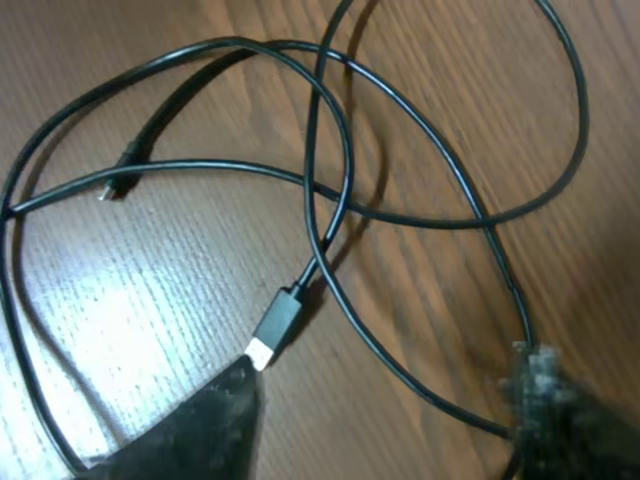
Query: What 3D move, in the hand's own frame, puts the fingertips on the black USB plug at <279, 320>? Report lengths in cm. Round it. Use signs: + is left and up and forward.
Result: +4, -5, +9
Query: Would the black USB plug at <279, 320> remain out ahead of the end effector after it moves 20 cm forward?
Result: No.
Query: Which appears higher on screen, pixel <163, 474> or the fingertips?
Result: The fingertips.
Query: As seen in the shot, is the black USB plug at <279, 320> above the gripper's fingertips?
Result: Yes.
